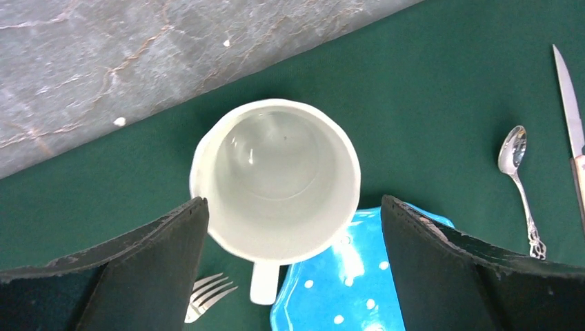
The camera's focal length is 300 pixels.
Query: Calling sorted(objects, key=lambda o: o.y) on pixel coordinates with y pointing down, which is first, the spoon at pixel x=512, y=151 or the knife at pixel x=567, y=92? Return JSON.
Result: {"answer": "the knife"}
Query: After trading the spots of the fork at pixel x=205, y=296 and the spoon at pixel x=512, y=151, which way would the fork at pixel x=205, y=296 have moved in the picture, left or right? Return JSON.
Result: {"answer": "right"}
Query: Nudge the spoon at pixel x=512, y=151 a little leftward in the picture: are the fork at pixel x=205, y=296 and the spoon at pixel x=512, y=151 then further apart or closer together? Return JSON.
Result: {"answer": "closer together"}
